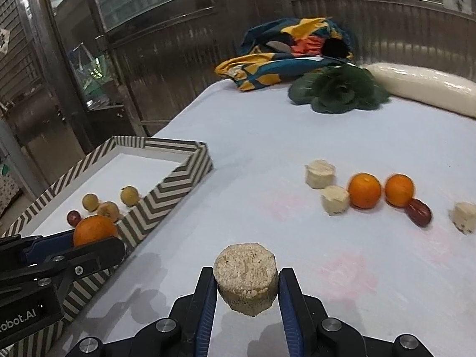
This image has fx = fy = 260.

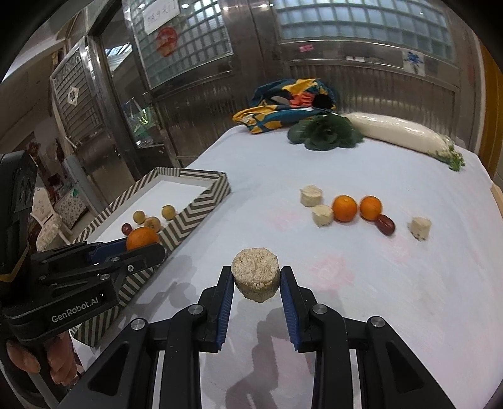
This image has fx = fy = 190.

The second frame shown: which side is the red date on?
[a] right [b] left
a
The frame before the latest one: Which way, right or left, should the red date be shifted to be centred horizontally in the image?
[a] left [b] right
a
